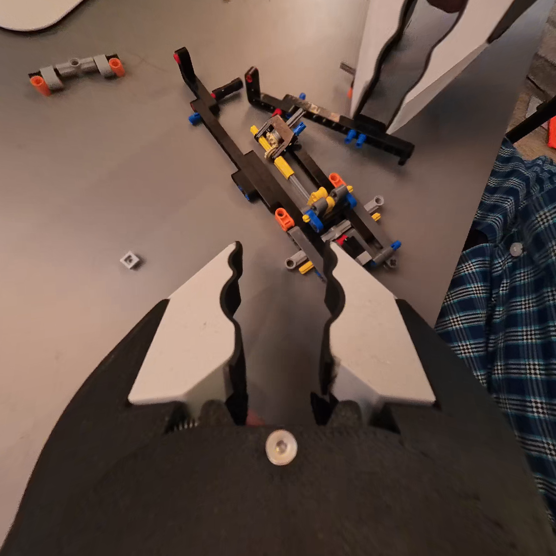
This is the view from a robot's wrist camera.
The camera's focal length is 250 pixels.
### By what amount is the point at [404, 71] deeper than the point at [448, 329] (m)? Answer in JSON.
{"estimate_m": 0.031}

### By what amount is the point at [435, 20] deeper than the point at [262, 246] (m)? Answer in JSON.
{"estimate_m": 0.062}

### By what amount is the point at [46, 238] deeper than the point at [148, 332] (m)? Answer in JSON.
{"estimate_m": 0.079}

### How far into the scene is the point at [478, 364], counting from the camera (m)? Answer in JSON.
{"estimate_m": 0.173}

### Length of the straight line joining the point at [435, 20] and the point at [46, 238] (m)? Answer in JSON.
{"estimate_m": 0.381}

